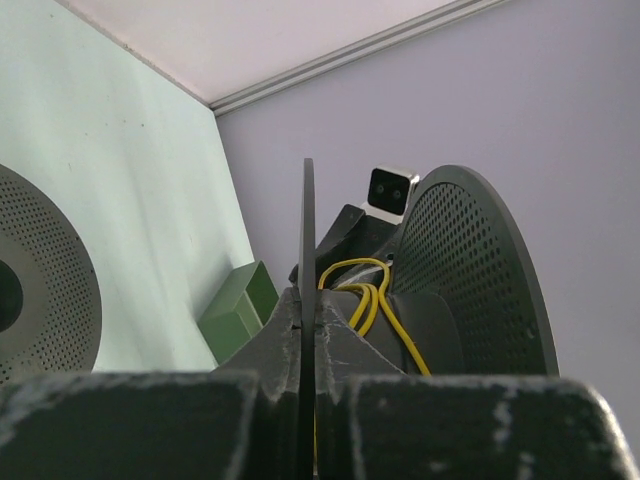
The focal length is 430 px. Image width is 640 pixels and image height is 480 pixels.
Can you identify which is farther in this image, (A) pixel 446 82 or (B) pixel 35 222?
(A) pixel 446 82

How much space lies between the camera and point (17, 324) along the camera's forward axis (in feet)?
0.94

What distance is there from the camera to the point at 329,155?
37.72 inches

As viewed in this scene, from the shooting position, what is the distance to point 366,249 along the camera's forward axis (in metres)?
0.39

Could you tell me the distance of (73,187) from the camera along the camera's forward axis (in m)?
0.47

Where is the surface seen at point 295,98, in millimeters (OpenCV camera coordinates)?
(-56, -322, 978)

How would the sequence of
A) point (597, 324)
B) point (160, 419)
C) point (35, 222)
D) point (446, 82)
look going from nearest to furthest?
point (160, 419), point (35, 222), point (597, 324), point (446, 82)

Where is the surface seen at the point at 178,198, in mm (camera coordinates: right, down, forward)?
(-228, -67, 688)

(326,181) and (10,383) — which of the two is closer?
(10,383)

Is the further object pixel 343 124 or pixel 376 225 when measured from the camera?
pixel 343 124

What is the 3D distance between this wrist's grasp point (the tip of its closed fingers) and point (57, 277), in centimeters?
26.8

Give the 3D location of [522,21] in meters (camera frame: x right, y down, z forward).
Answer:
(0.411, -0.444, 0.871)

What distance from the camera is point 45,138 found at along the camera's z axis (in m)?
0.45

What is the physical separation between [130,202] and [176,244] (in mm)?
102

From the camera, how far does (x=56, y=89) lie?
0.49 m

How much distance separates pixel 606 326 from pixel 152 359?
813 millimetres

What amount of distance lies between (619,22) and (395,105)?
17.70 inches

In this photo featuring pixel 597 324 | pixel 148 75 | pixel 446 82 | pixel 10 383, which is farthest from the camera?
pixel 446 82

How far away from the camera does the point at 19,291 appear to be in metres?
0.30

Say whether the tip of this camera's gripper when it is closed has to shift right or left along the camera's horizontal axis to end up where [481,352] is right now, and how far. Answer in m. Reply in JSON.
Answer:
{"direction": "right", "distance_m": 0.059}

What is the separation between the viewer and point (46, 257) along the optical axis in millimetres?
325

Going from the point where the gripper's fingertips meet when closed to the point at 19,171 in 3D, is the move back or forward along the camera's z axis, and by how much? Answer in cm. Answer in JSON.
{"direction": "forward", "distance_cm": 25.7}

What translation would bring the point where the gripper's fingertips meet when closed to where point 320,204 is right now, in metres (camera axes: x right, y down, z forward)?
(0.004, -0.098, 0.808)

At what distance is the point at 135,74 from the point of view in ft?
2.22

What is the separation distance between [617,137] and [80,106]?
36.40 inches

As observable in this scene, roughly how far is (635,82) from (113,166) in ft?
3.09

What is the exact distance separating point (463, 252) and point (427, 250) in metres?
0.04
